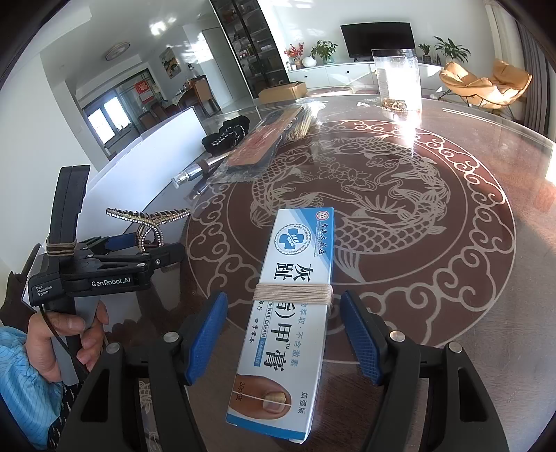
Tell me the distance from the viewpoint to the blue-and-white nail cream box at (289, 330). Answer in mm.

95 millimetres.

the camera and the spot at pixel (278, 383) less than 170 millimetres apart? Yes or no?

Yes

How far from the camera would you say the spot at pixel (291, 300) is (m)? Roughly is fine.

That's 0.11 metres.

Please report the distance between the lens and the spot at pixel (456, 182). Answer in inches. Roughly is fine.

I'd say 6 inches.

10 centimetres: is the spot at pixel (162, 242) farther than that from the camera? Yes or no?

Yes

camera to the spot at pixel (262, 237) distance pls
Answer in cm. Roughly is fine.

Close to 18 centimetres.

